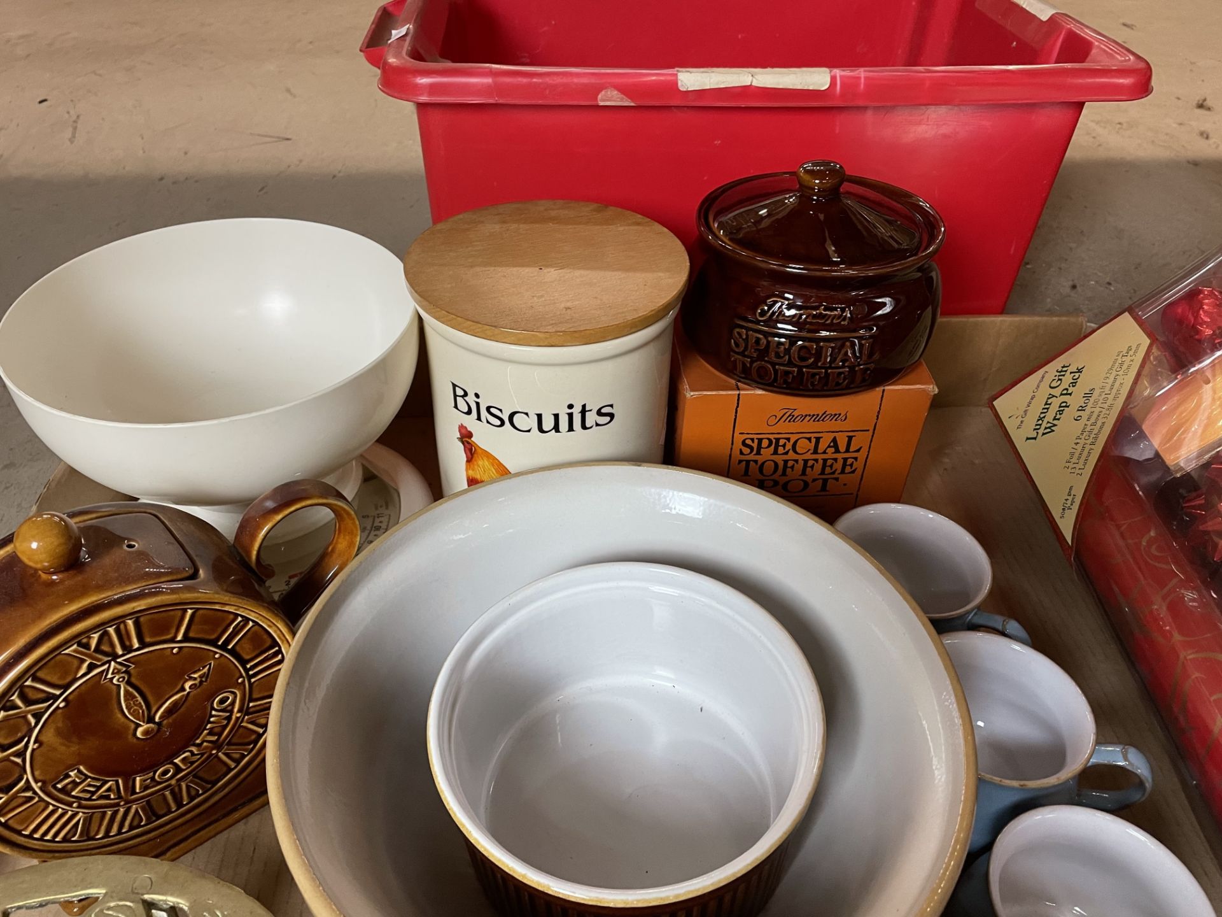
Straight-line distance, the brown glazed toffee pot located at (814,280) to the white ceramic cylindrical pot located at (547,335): 146 millimeters.
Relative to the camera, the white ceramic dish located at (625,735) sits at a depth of 606 millimeters.
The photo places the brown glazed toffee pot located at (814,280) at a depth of 607 millimeters.
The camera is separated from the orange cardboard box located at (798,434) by 681 millimeters.
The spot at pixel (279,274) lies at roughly 760 millimeters from the camera.
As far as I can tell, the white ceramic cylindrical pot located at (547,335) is 565 millimeters from the camera.
